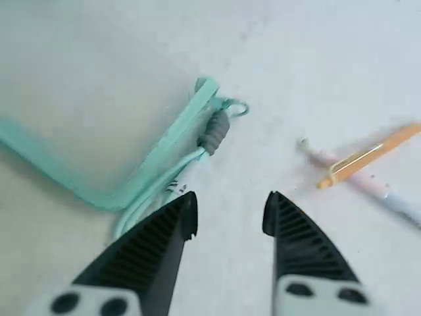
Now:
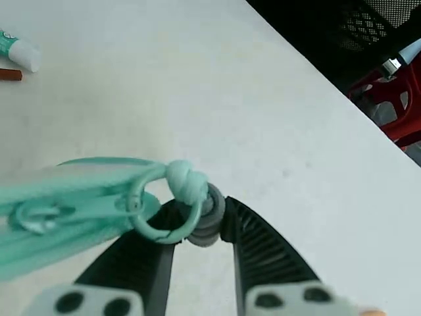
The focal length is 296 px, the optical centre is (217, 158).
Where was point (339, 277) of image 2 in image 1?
[379, 128]
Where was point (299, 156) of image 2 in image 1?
[285, 10]
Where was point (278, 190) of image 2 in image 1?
[274, 56]
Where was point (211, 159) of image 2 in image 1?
[181, 46]
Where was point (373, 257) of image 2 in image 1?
[411, 96]
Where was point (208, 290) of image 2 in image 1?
[233, 185]
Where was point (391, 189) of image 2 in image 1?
[406, 17]
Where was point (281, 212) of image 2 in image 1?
[285, 79]
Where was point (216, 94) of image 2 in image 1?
out of view
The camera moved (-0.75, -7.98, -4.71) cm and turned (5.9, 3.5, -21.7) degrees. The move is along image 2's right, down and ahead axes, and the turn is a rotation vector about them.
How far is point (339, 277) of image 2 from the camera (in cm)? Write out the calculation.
Match in image 1: (379, 128)
Lens distortion: small
With the camera's turn undone = (379, 128) rotated by (-5.9, -3.5, 21.7) degrees = (351, 215)
Parallax in y = 215 - 277 = -62 px
Pixels from centre = 215 - 158 = 57 px
Depth = (focal length * move down - pixels from centre * move ahead) / parallax = (296 * (-7.98) - 57 * (-4.71)) / (-62) = (-2362.08 - (-268.47)) / (-62) = -2093.61 / (-62) = 33.8 cm
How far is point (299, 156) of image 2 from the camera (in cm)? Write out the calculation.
Match in image 1: (285, 10)
Lens distortion: small
With the camera's turn undone = (285, 10) rotated by (-5.9, -3.5, 21.7) degrees = (306, 78)
Parallax in y = 78 - 156 = -78 px
Pixels from centre = 78 - 158 = -80 px
Depth = (focal length * move down - pixels from centre * move ahead) / parallax = (296 * (-7.98) - (-80) * (-4.71)) / (-78) = (-2362.08 - 376.8) / (-78) = -2738.88 / (-78) = 35.1 cm
